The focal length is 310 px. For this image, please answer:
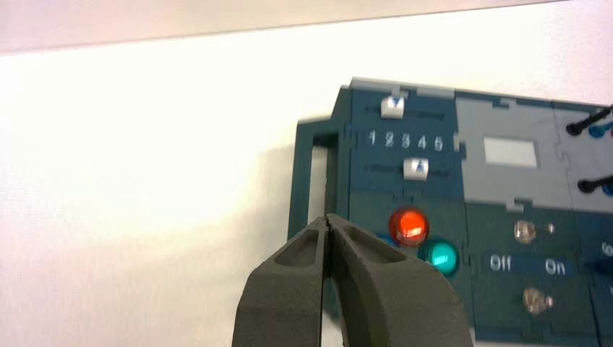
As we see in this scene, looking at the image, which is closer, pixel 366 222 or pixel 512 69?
pixel 366 222

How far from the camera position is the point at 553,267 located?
0.257 metres

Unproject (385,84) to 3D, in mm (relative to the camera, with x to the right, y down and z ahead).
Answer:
(77, -87, 300)

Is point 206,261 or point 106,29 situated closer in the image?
point 206,261

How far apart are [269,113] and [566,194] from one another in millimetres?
308

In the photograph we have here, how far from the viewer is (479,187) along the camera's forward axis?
0.274 metres

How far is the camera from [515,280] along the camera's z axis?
0.822ft

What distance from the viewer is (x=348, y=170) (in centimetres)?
27.0

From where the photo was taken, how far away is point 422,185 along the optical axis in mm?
270

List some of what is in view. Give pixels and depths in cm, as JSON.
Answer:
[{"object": "toggle switches", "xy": [526, 232], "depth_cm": 26.5}]

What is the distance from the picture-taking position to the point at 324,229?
0.120 metres

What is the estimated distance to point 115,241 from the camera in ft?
1.026

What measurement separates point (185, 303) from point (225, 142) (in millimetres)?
174

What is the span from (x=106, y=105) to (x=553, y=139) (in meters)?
0.475

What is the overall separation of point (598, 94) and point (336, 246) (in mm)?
519

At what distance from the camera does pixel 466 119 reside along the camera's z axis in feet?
0.972

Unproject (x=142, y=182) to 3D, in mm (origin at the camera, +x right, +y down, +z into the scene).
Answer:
(-175, 8, 335)

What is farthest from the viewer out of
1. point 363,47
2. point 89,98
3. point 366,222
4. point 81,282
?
point 363,47
